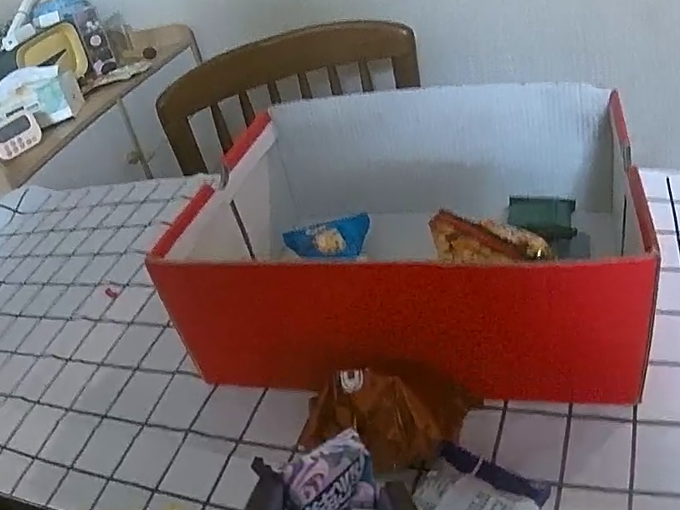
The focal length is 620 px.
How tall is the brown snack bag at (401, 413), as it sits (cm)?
5.1 centimetres.
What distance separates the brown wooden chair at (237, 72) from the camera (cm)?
98.2 centimetres.
